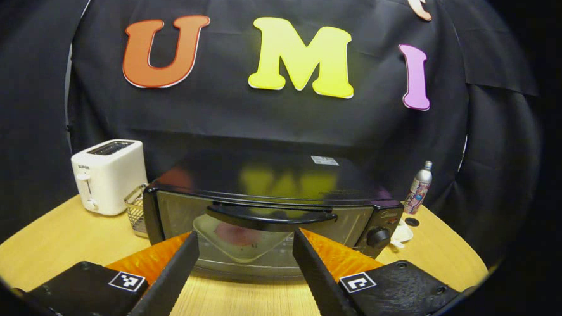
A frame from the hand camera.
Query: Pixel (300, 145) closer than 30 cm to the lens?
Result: no
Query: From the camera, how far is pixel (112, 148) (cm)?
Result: I'd estimate 34.3 cm.
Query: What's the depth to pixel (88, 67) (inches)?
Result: I'd say 14.7 in.
